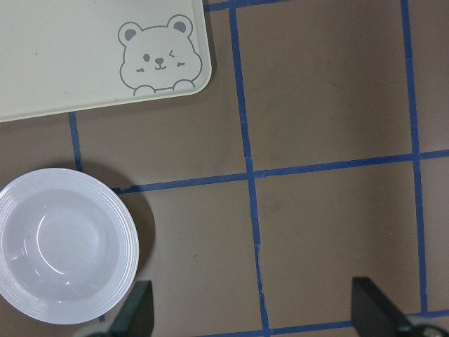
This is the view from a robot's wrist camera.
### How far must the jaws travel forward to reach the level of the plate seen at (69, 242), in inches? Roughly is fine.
Roughly 12in.

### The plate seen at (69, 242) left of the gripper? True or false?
True.

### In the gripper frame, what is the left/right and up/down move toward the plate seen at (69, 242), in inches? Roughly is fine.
Left: 10in, then down: 3in.

